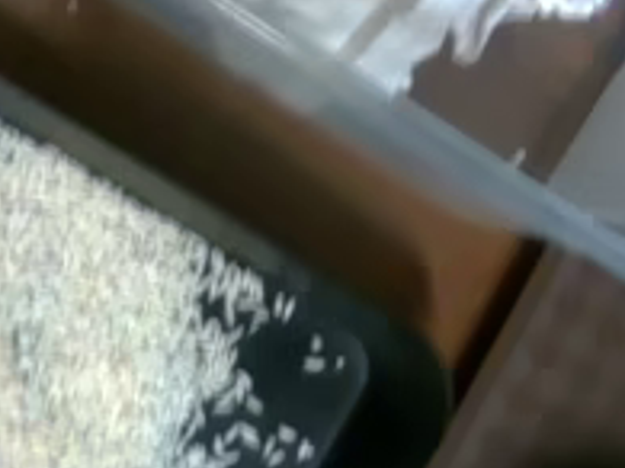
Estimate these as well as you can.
In the actual world, the point at (97,158) is how far from the point at (152,245)? [centimetres] Digits only.
Answer:
3.3
Estimate the distance between the camera and the point at (264,437). [centimetres] Digits only.
Answer:
33.8
How far does the point at (97,402) lie from the point of view of this shot? [centimetres] Digits only.
Answer:
31.8
Depth estimate for the point at (152,245), please. [centimetres] Digits only.
Answer:
32.0
